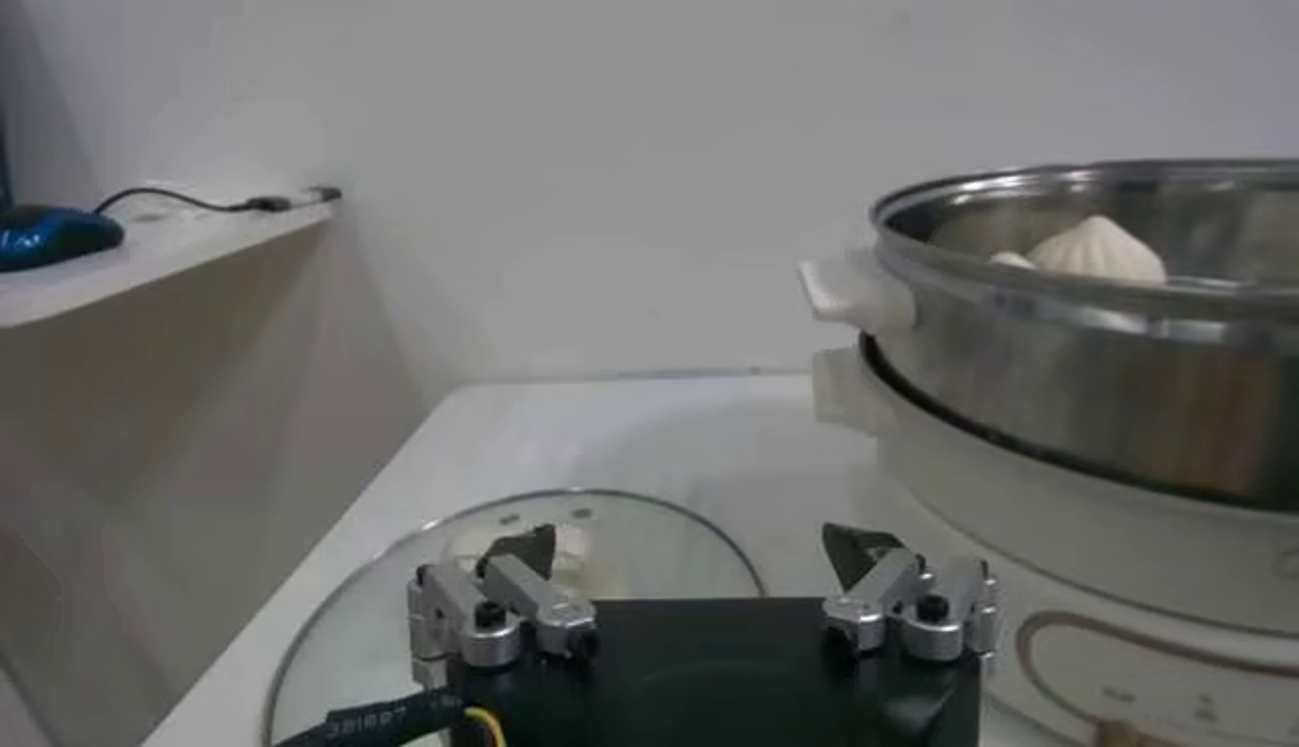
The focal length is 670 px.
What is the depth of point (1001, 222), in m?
0.418
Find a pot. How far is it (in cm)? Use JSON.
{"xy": [1125, 380], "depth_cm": 22.4}
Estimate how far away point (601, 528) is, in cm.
47.3
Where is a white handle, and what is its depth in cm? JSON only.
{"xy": [859, 297], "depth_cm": 30.3}
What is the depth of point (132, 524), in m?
0.860
